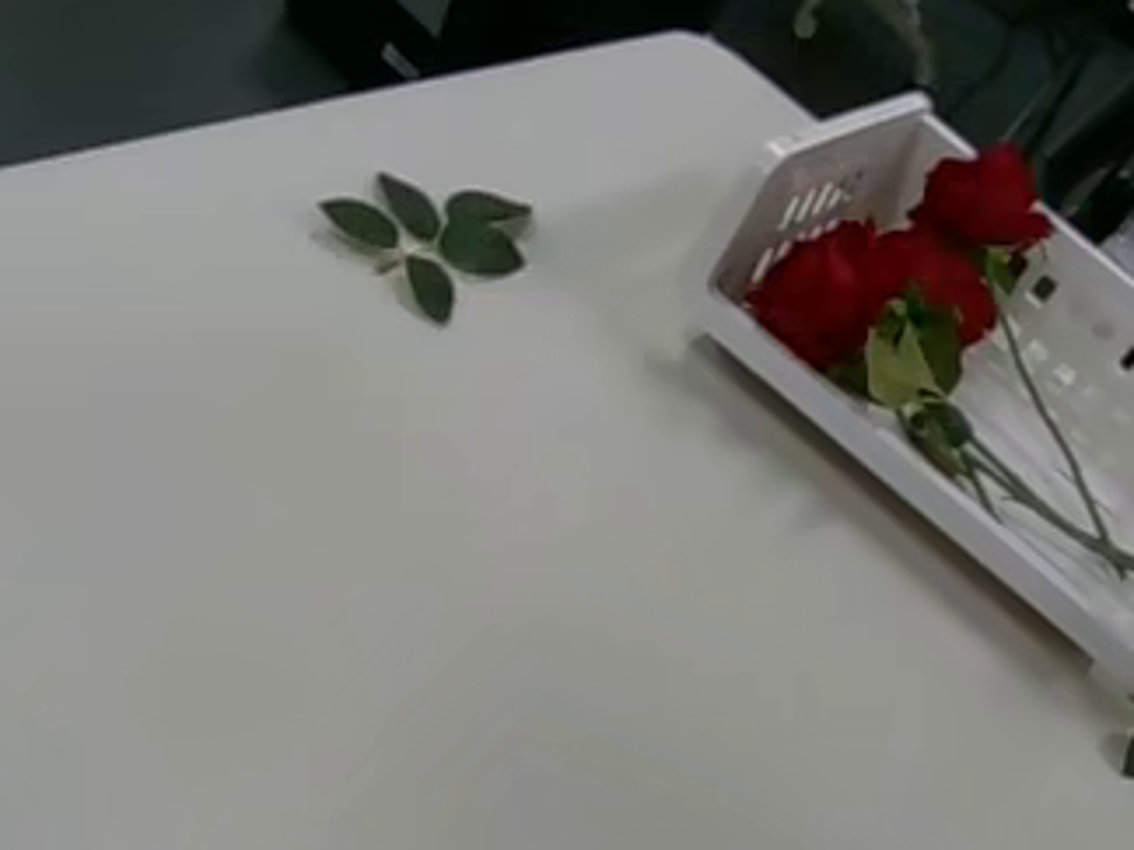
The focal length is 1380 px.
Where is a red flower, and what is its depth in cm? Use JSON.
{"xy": [995, 201], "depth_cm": 89.0}
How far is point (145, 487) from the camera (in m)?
0.548
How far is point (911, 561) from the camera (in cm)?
77.9
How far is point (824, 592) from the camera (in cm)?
72.2
